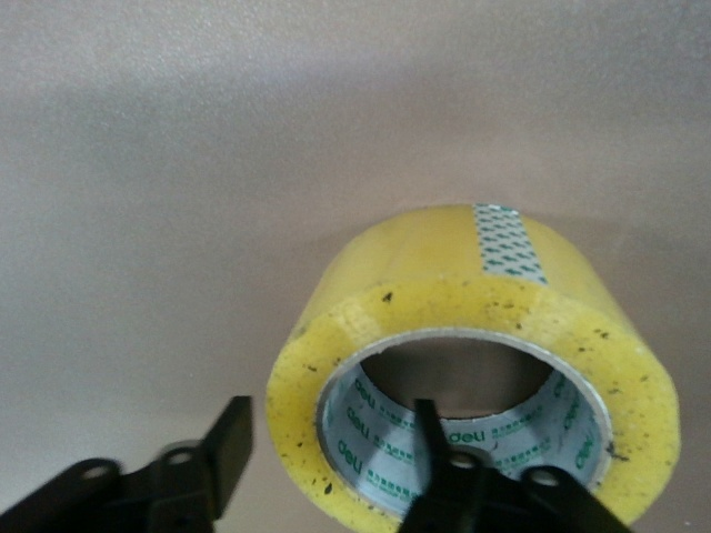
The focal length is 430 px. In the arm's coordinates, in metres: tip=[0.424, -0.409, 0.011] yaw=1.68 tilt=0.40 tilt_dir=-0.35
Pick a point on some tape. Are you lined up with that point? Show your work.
Tape: pixel (446, 277)
Where the gripper would land: (332, 434)
Error right in the image: about 0.036 m
Error up in the image: about 0.084 m
Image right, in the arm's axes = (cos(yaw), sin(yaw)) = (cos(1.68), sin(1.68)) = (-0.109, 0.994)
Image up, in the arm's axes = (-sin(yaw), cos(yaw)) = (-0.994, -0.109)
Move = error right * image right + error up * image up = 0.036 * (-0.109, 0.994) + 0.084 * (-0.994, -0.109) = (-0.087, 0.027) m
Goal = tip + move = (0.424, -0.409) + (-0.087, 0.027) = (0.337, -0.382) m
Distance to move = sqrt((-0.087)^2 + 0.027^2) = 0.091 m
Lined up (within 0.02 m)? 0.091 >= 0.02, so no
